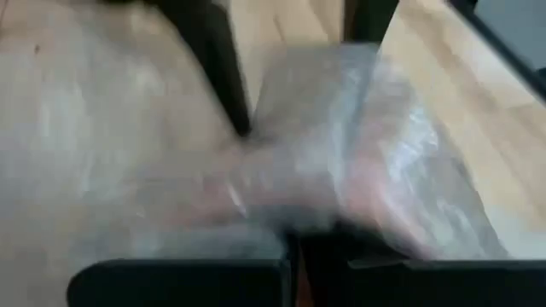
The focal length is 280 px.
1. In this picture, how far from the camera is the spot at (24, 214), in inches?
7.4 in
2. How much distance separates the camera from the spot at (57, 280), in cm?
16.7 cm
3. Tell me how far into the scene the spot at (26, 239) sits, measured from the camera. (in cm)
18.0 cm
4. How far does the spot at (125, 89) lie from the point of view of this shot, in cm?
24.6 cm
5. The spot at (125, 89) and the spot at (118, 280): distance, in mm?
251 mm
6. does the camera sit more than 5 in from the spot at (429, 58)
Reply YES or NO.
YES
